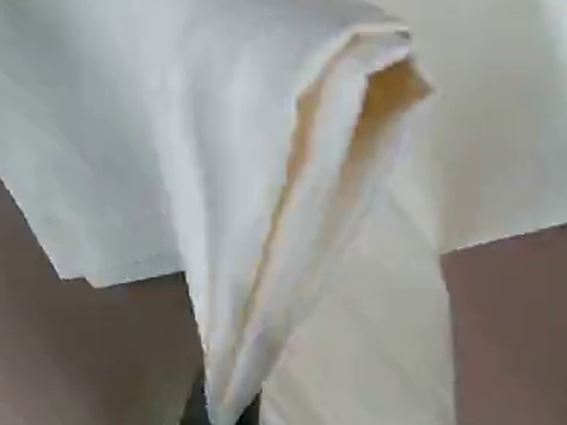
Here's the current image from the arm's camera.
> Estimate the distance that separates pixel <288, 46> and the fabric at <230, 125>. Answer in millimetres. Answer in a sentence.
The distance from pixel <288, 46> to the fabric at <230, 125> is 22 millimetres.
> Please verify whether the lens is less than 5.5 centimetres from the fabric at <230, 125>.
no
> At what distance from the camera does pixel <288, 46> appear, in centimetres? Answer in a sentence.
Pixel <288, 46> lies at roughly 12.9 centimetres from the camera.
